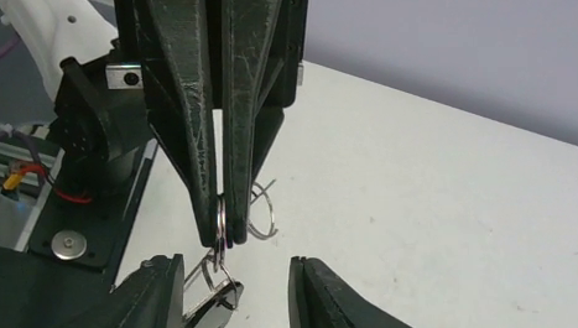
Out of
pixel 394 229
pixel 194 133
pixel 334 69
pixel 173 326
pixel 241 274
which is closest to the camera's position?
pixel 173 326

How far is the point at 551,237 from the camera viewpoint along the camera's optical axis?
0.670 metres

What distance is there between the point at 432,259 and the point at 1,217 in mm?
434

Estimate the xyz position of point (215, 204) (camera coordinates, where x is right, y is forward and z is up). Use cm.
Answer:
(-2.2, 15.6, -1.2)

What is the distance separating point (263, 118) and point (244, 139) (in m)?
0.049

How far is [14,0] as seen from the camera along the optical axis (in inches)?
15.95

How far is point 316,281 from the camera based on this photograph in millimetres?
118

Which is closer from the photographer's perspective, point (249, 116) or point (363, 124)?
point (249, 116)

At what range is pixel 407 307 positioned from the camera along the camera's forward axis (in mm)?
541

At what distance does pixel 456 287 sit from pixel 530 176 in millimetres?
234

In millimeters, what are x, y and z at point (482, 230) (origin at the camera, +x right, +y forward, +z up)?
(223, 639, -79)

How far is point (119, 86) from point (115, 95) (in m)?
0.195

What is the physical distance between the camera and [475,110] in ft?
2.592

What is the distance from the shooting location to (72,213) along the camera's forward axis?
47.4cm

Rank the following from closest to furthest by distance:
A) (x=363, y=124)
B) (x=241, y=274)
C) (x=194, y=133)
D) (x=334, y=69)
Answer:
(x=194, y=133), (x=241, y=274), (x=363, y=124), (x=334, y=69)

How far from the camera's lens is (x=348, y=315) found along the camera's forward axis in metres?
0.099

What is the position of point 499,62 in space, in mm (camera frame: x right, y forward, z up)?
(269, 725, 129)

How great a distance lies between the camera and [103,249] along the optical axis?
46.2cm

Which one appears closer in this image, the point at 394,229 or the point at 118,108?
the point at 118,108

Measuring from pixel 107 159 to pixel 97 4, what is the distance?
0.313 metres

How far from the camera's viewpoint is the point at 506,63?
724 millimetres

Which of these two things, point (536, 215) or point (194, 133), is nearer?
point (194, 133)

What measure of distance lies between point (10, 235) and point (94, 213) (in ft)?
0.244
